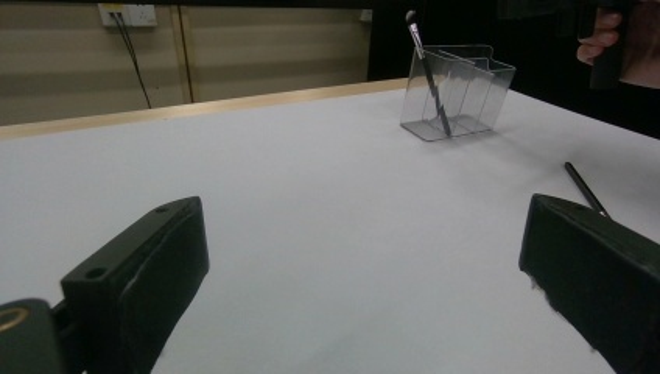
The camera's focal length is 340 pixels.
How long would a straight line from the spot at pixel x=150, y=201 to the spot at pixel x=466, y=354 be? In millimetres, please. 255 millimetres
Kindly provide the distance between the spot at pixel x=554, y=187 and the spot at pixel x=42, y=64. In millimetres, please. 1491 millimetres
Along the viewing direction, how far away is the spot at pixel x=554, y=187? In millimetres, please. 352 millimetres
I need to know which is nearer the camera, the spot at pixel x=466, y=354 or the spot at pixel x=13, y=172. the spot at pixel x=466, y=354
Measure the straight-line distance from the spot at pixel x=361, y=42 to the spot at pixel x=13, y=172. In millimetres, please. 1732 millimetres
